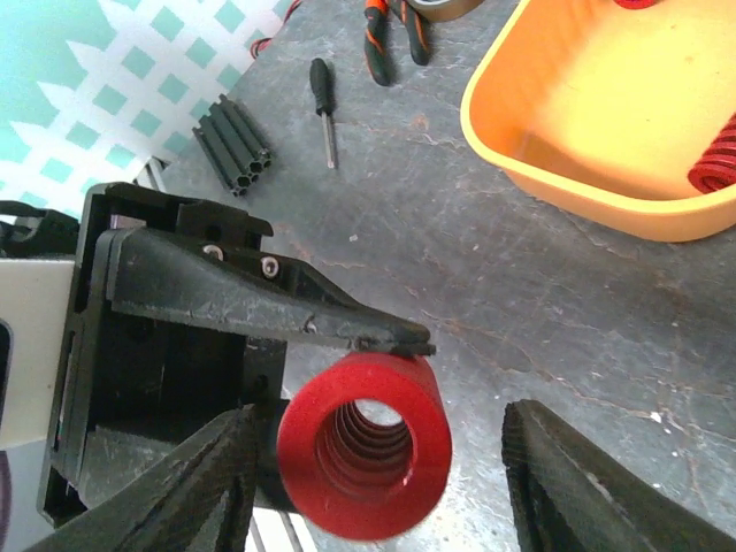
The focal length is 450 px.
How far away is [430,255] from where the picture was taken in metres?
0.318

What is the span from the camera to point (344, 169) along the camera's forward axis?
39.8 cm

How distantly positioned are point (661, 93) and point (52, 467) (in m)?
0.340

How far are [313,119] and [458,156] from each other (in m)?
0.180

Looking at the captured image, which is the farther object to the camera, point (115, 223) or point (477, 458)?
point (477, 458)

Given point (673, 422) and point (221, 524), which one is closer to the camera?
point (221, 524)

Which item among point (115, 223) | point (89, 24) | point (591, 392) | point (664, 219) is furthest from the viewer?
point (89, 24)

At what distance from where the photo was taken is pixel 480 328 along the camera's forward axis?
28.1 cm

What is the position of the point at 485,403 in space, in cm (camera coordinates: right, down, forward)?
(7.2, 7.6, 26.3)

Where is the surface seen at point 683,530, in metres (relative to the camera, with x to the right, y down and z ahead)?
(0.035, 0.028, 0.048)

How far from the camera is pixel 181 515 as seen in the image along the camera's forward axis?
0.200 feet

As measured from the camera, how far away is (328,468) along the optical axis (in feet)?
0.253

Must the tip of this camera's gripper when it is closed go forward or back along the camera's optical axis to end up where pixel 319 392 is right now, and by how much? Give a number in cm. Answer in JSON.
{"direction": "back", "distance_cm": 2.2}

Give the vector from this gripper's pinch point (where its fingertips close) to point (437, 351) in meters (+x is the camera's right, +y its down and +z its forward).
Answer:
(0.046, 0.017, 0.195)

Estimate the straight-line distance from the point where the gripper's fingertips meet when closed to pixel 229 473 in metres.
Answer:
0.030

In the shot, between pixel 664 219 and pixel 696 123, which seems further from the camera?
pixel 696 123

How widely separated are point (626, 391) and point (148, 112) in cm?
61.4

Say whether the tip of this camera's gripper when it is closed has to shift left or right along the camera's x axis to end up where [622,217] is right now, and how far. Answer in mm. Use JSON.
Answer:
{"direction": "right", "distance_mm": 125}

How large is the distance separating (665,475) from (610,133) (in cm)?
19.3

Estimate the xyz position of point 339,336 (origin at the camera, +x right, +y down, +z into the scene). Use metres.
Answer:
(-0.005, 0.012, 0.089)

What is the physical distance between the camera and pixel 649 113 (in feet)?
0.866

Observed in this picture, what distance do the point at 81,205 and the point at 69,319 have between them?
0.585 metres

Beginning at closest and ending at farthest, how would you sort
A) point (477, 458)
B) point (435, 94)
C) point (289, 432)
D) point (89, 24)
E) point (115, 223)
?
point (289, 432) < point (115, 223) < point (477, 458) < point (435, 94) < point (89, 24)

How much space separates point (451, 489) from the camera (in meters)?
0.258

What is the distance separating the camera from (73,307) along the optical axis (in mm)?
128

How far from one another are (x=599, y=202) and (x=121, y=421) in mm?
206

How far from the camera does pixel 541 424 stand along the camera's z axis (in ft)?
0.247
